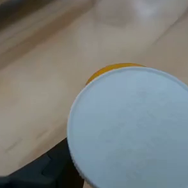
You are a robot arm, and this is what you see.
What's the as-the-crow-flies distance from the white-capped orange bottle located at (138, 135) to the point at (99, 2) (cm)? Straight line: 29.4 cm.
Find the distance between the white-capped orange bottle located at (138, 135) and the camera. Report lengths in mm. Depth: 58 mm.
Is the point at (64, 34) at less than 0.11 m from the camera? No
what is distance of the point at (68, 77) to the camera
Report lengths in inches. Estimated at 8.1 in.
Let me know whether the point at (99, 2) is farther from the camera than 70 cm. No
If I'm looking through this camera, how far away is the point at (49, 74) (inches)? Roughly 8.3 in.
